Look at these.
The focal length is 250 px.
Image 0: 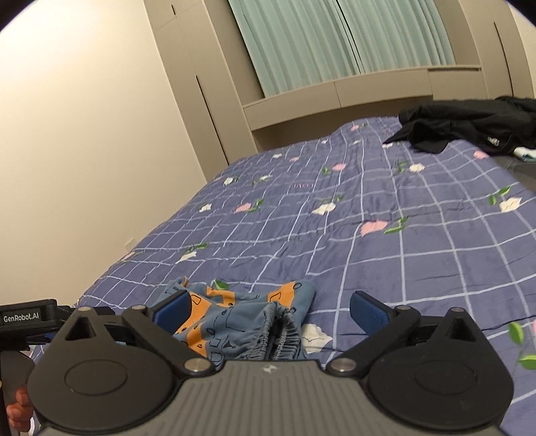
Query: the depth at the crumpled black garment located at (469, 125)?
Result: 1.8 feet
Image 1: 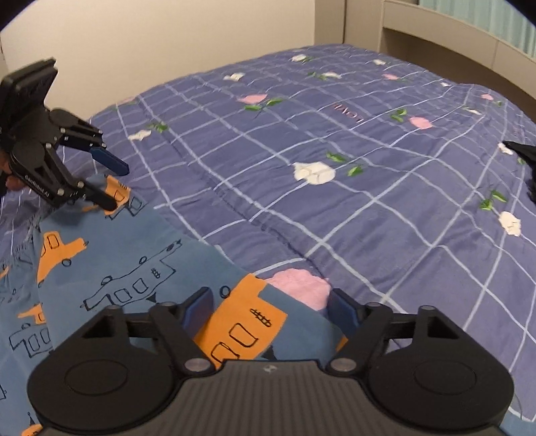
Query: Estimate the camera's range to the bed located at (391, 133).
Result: 1.0 feet
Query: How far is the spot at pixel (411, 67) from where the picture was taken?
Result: 2.1 feet
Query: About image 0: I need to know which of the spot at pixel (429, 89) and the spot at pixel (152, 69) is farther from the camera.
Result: the spot at pixel (152, 69)
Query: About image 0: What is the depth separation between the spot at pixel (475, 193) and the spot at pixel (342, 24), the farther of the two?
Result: 3.7 feet
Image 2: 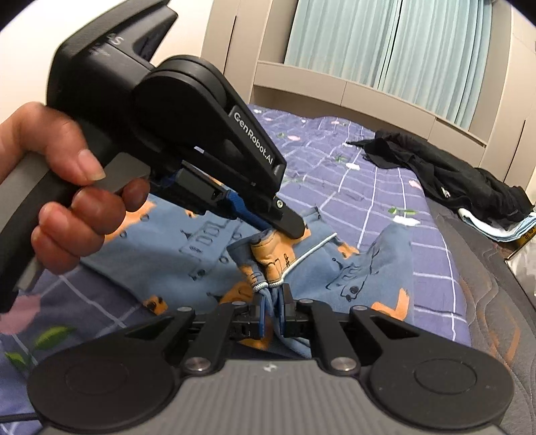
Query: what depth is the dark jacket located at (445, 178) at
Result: 2.3 feet
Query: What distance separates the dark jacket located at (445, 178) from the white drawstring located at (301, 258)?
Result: 2.6 feet
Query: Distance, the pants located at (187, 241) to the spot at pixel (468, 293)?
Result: 1.4 feet
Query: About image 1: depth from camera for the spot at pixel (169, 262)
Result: 0.6 feet
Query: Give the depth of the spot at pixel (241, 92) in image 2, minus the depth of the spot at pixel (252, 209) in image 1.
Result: 4.9 feet
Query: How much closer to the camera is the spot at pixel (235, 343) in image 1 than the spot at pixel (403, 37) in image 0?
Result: 3.9 feet
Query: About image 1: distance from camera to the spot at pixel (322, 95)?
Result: 1.3 feet
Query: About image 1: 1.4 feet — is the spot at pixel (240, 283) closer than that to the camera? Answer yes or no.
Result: yes
